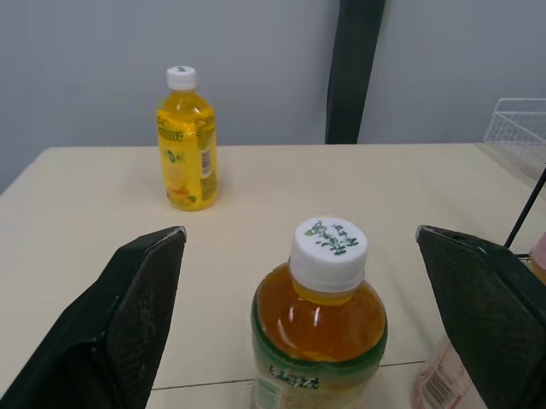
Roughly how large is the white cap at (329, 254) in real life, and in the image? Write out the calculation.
Real size ≈ 2.8 cm
Edges: (292, 250), (365, 259)
Size in pixels = √((365 - 292)² + (259 - 250)²) = 74 px
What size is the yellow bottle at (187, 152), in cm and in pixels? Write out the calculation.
Real size ≈ 15.5 cm
Edges: (181, 65), (192, 210)
Size in pixels = √((192 - 181)² + (210 - 65)²) = 145 px
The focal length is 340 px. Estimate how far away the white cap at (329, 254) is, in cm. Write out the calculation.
Distance from the camera = focal length · real size / size in pixels = 340 · 2.8 / 74 = 12.9 cm
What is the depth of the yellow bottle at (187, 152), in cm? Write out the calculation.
Distance from the camera = focal length · real size / size in pixels = 340 · 15.5 / 145 = 36.3 cm
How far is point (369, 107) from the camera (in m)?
0.745
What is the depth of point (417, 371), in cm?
24.7
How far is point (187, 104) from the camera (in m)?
0.339
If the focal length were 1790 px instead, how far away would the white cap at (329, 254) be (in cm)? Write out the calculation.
Distance from the camera = focal length · real size / size in pixels = 1790 · 2.8 / 74 = 67.7 cm
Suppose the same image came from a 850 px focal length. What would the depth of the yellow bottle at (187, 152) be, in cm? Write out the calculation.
Distance from the camera = focal length · real size / size in pixels = 850 · 15.5 / 145 = 90.9 cm
